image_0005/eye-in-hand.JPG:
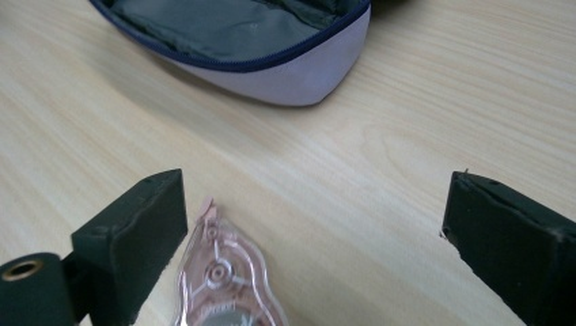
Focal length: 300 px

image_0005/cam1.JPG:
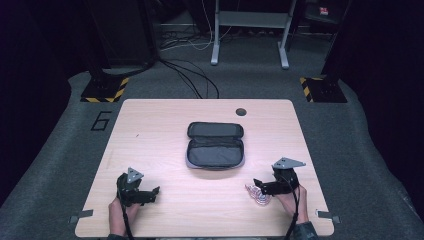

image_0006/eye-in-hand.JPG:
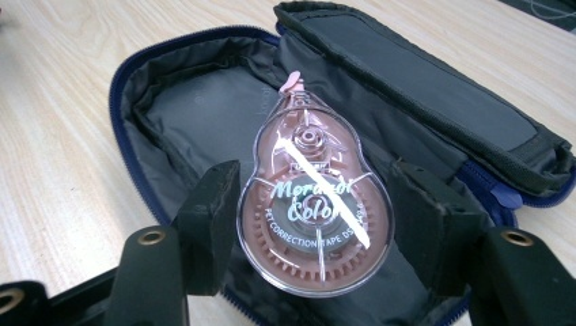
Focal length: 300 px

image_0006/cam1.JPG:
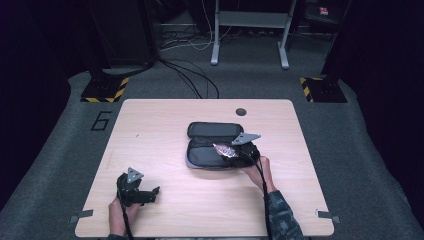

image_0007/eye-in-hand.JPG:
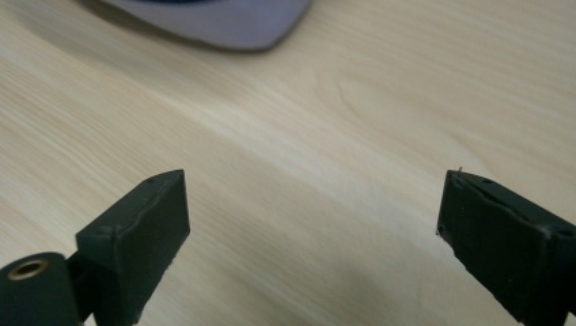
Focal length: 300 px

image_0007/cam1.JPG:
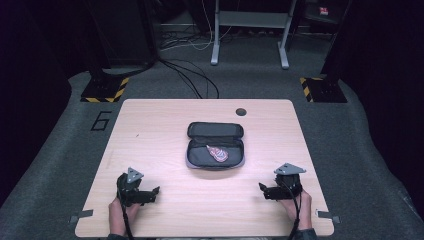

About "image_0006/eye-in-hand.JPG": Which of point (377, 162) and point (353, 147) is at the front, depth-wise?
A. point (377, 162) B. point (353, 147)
B
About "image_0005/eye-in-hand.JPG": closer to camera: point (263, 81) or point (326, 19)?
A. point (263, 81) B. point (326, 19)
A
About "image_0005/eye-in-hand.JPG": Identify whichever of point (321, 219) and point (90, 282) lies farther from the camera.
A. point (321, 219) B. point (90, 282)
A
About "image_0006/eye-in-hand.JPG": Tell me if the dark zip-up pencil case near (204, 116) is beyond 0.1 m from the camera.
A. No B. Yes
B
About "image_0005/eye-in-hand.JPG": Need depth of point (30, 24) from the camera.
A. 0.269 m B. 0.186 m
A
